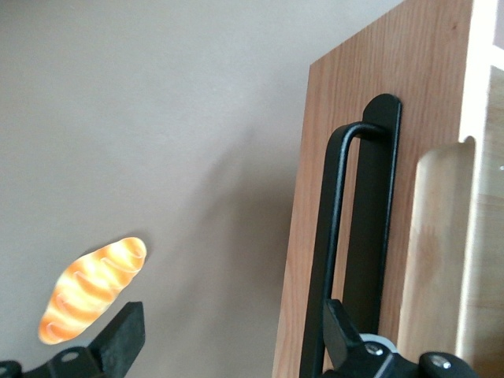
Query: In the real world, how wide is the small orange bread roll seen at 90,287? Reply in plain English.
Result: I'd say 65 mm.
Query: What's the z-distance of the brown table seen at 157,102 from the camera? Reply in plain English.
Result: Roughly 383 mm from the viewpoint.
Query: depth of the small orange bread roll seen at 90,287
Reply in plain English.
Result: Estimated at 346 mm.
